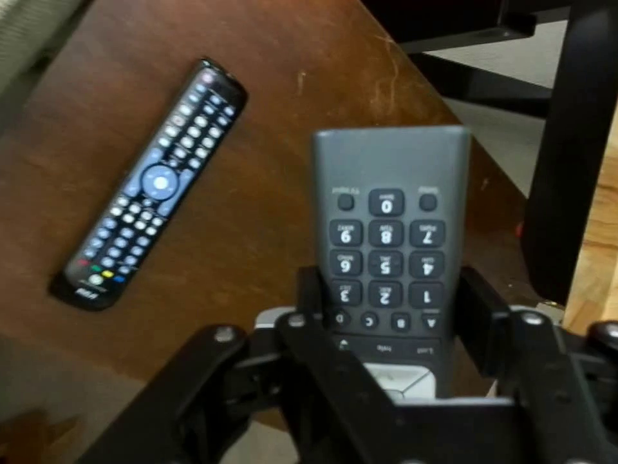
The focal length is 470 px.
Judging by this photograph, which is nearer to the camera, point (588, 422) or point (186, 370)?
point (588, 422)

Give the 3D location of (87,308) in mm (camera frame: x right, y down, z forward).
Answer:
(-172, 59, 365)

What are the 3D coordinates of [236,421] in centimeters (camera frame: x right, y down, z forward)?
(-1.8, 4.7, 11.8)

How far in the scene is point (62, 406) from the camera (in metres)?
0.94

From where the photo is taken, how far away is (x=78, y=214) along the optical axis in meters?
0.36

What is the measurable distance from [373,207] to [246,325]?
1.075 feet

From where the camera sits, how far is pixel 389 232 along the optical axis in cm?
15.3

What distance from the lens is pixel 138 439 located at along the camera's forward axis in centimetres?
8.4

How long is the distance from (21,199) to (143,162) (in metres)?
0.09

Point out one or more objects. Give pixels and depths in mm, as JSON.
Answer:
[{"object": "remote control", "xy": [391, 249], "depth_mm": 155}, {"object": "bluish-faced remote", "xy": [149, 186], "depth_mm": 354}]

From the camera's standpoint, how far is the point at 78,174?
350 mm

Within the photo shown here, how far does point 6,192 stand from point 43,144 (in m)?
0.04

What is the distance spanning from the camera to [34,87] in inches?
13.17

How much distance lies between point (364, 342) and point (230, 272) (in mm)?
284

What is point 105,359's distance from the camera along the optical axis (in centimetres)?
39.2

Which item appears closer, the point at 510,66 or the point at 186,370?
the point at 186,370

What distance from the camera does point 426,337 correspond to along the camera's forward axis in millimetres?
158

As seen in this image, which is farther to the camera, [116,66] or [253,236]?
[253,236]
